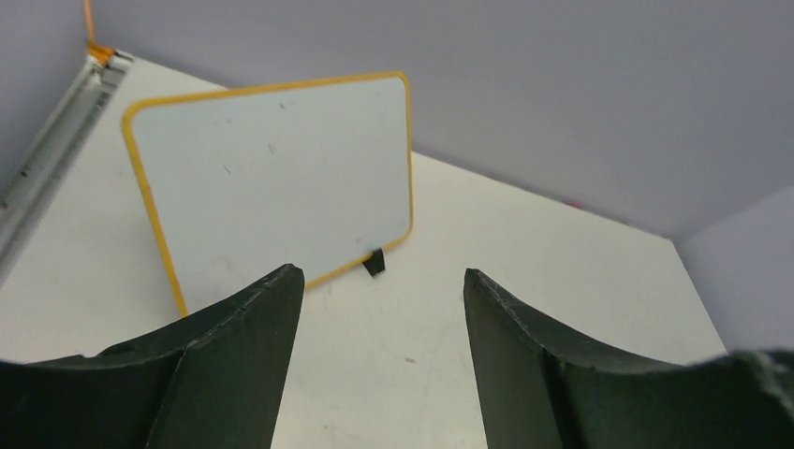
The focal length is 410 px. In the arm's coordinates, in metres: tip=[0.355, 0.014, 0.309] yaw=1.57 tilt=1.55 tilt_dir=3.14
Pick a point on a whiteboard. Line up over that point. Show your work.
Whiteboard: at (272, 164)
Spot straight below the gripper: (240, 431)
Error right in the image ≈ -0.043 m (measured in the arm's xy plane; from this camera angle, the point appears right of the landing spot)
Error up in the image ≈ 0.199 m
Image right, in the arm's axes = (cos(yaw), sin(yaw)) = (cos(1.57), sin(1.57)) = (0.001, 1.000)
Image up, in the arm's axes = (-sin(yaw), cos(yaw)) = (-1.000, 0.001)
Move = error right × image right + error up × image up = -0.043 × (0.001, 1.000) + 0.199 × (-1.000, 0.001) = (-0.199, -0.043) m
Goal = tip + move = (0.355, 0.014) + (-0.199, -0.043) = (0.156, -0.029) m
Distance to move = √((-0.199)² + (-0.043)²) = 0.204 m
Already lined up (within 0.02 m)? 0.204 ≥ 0.02, so no
